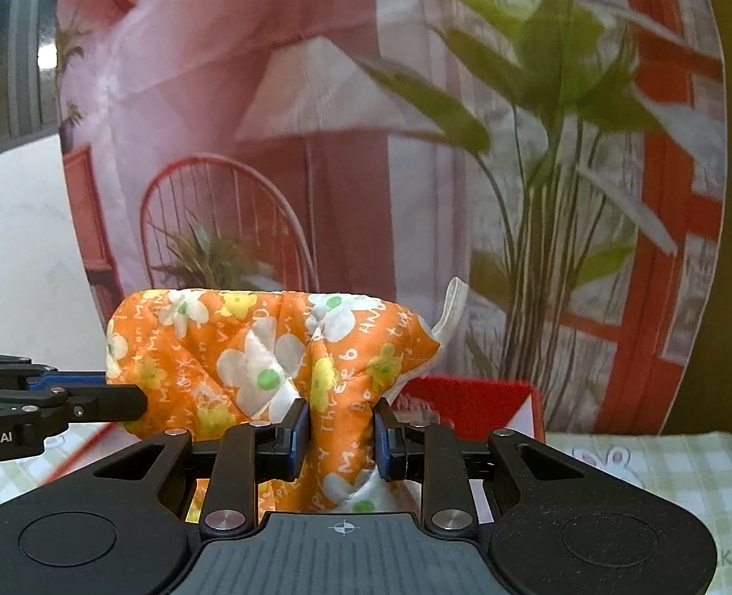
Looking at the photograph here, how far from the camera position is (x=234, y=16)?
416mm

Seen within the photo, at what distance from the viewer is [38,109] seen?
0.80 meters

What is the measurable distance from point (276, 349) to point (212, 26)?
538 mm

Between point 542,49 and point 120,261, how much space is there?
34.23 inches

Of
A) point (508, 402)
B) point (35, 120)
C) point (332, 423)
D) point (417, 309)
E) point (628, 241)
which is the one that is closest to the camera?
point (332, 423)

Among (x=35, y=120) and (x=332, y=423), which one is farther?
(x=35, y=120)

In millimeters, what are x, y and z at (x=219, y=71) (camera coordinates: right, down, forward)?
(-205, -332, 462)

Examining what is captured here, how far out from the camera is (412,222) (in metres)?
0.45

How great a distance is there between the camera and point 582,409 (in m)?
0.42

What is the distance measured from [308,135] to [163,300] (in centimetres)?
34.5

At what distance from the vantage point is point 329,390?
0.13m

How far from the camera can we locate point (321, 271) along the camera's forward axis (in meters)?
0.53

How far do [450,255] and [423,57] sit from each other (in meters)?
0.23

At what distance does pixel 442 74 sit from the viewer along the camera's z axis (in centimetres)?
36.0

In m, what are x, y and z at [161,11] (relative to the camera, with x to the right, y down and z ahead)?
(-0.332, -0.494, 0.451)

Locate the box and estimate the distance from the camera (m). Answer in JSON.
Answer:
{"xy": [471, 399], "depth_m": 0.283}

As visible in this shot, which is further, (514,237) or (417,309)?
(417,309)

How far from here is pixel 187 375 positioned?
16.1 cm
